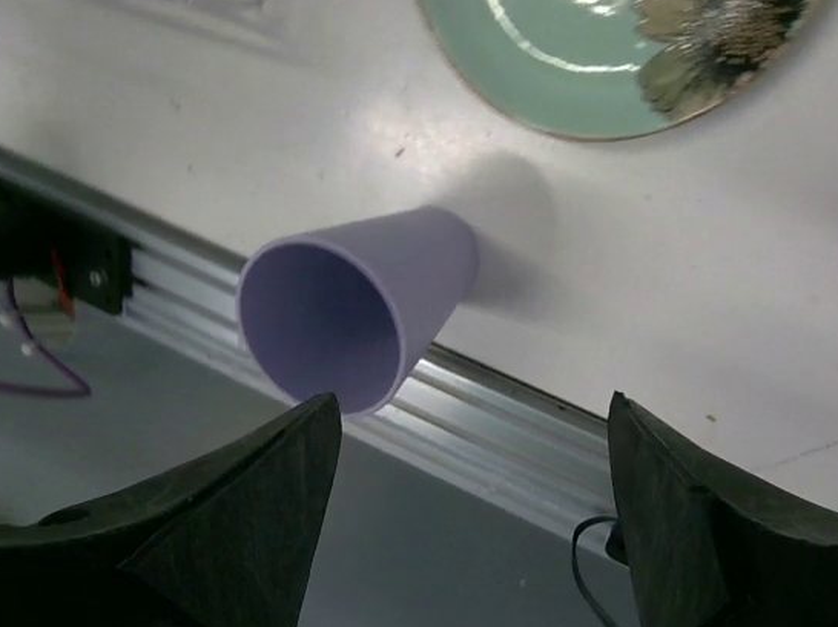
**Question:** lateral offset of the plate at [603, 49] from the gripper fingers?
**Answer:** Right: 58mm.

